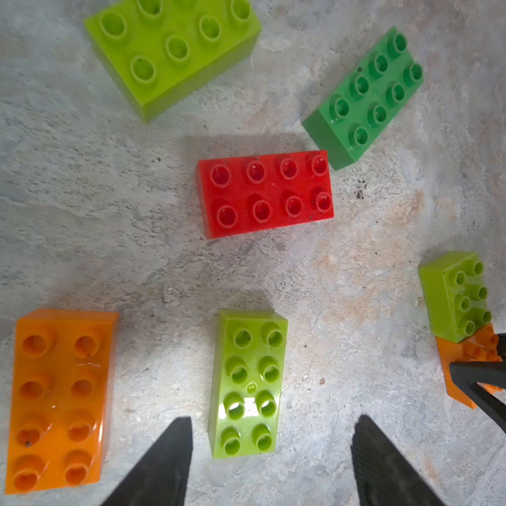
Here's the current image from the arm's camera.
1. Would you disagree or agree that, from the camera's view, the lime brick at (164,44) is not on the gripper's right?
agree
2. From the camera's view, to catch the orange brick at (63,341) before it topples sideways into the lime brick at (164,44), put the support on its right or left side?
right
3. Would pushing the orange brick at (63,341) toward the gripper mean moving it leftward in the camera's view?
no
